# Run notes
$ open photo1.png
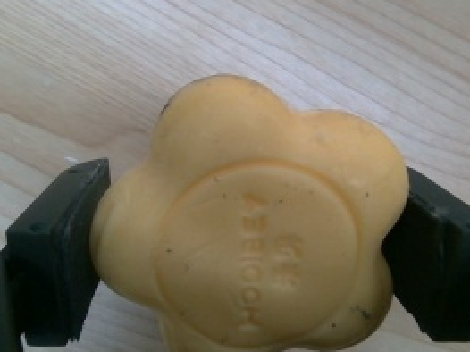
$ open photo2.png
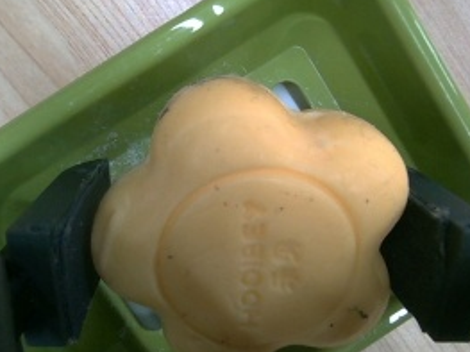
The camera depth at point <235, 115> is 6.4 cm.
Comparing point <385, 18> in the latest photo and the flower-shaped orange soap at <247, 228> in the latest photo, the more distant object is point <385, 18> in the latest photo.
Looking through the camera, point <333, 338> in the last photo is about 7.5 cm away.
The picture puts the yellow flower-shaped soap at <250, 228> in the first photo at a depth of 6.6 cm.
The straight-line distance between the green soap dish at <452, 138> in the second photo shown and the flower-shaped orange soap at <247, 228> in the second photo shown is 6.3 cm.
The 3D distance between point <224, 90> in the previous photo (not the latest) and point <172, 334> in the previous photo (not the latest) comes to 4.5 cm.
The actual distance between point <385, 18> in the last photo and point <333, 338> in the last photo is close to 7.3 cm.
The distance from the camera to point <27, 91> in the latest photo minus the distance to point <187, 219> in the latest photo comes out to 5.3 cm.
